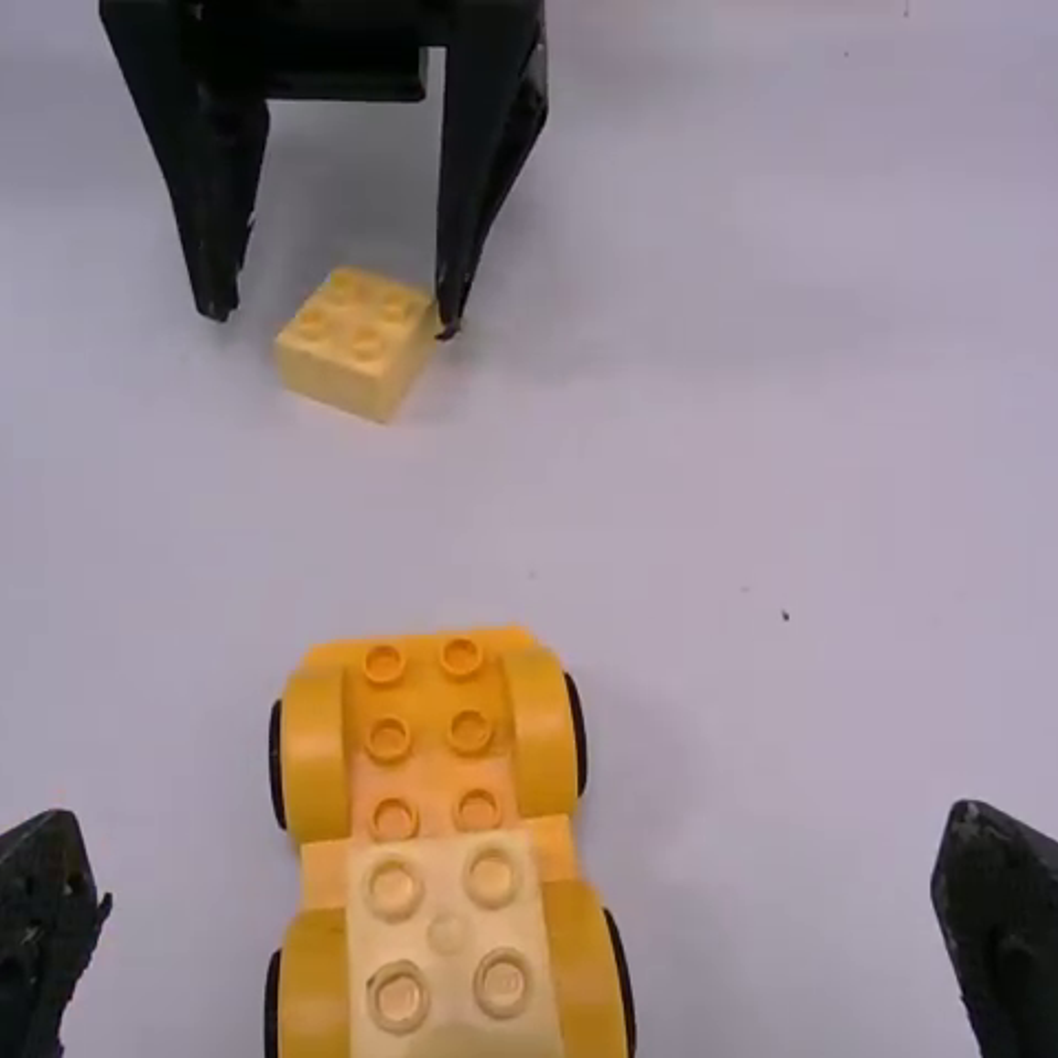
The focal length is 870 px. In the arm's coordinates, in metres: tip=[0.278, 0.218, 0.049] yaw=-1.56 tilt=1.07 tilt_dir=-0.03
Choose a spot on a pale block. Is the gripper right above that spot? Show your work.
Pale block: at (444, 948)
Spot straight below the gripper: (493, 940)
Error right in the picture ≈ -0.007 m
Error up in the picture ≈ -0.002 m
Picture right, in the arm's axes = (cos(yaw), sin(yaw)) = (cos(-1.56), sin(-1.56)) = (0.011, -1.000)
Picture up, in the arm's axes = (-sin(yaw), cos(yaw)) = (1.000, 0.011)
Move = error right × picture right + error up × picture up = -0.007 × (0.011, -1.000) + (-0.002) × (1.000, 0.011) = (-0.002, 0.007) m
Target = tip + move = (0.278, 0.218) + (-0.002, 0.007) = (0.276, 0.225) m
Distance to move = √((-0.002)² + 0.007²) = 0.007 m
Lined up (within 0.02 m)? 0.007 < 0.02, so yes
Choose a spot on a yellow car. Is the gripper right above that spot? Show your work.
Yellow car: at (430, 763)
Spot straight below the gripper: (493, 940)
Error right in the picture ≈ -0.012 m
Error up in the picture ≈ 0.034 m
Picture right, in the arm's axes = (cos(yaw), sin(yaw)) = (cos(-1.56), sin(-1.56)) = (0.011, -1.000)
Picture up, in the arm's axes = (-sin(yaw), cos(yaw)) = (1.000, 0.011)
Move = error right × picture right + error up × picture up = -0.012 × (0.011, -1.000) + 0.034 × (1.000, 0.011) = (0.034, 0.012) m
Target = tip + move = (0.278, 0.218) + (0.034, 0.012) = (0.312, 0.230) m
Distance to move = √(0.034² + 0.012²) = 0.036 m
Lined up (within 0.02 m)? 0.036 ≥ 0.02, so no
